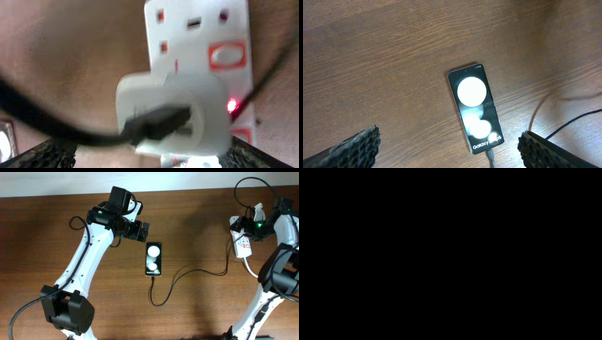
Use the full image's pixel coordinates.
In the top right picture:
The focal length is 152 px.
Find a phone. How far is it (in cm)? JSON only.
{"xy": [476, 108], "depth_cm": 28.9}
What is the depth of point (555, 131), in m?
0.322
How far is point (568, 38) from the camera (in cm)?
32.7
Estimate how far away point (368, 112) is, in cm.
26.6
